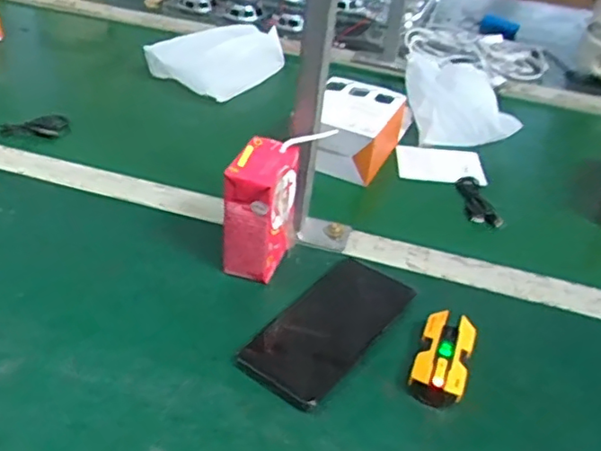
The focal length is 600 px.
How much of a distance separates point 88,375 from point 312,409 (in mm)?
168

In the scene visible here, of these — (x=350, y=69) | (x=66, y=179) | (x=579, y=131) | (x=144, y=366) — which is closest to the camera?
(x=144, y=366)

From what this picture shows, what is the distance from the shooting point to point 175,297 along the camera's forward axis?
0.529 m

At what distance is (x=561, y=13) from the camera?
118.9 cm

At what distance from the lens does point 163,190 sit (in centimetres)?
63.3

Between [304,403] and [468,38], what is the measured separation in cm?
79.6

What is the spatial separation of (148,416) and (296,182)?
223mm

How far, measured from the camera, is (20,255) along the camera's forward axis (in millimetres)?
545

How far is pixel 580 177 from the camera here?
0.920m

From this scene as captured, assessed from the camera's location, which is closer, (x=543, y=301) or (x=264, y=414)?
(x=264, y=414)

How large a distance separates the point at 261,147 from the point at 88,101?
83.2cm

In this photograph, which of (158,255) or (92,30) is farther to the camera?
(92,30)

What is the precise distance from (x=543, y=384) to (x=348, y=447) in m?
0.173

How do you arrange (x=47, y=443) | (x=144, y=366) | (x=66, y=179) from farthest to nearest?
(x=66, y=179)
(x=144, y=366)
(x=47, y=443)

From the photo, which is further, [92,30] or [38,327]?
[92,30]

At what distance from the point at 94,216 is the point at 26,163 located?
12.6 cm

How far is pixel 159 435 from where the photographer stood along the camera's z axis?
41.2cm

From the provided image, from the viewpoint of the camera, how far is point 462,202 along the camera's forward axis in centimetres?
67.3

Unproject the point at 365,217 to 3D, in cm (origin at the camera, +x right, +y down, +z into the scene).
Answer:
(7.6, -0.9, 70.7)

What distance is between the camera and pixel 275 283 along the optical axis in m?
0.544

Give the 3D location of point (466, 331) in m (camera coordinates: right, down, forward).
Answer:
(0.132, 0.085, 0.479)

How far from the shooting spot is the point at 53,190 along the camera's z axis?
0.615m

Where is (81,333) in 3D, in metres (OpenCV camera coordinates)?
(-0.176, 0.087, 0.484)
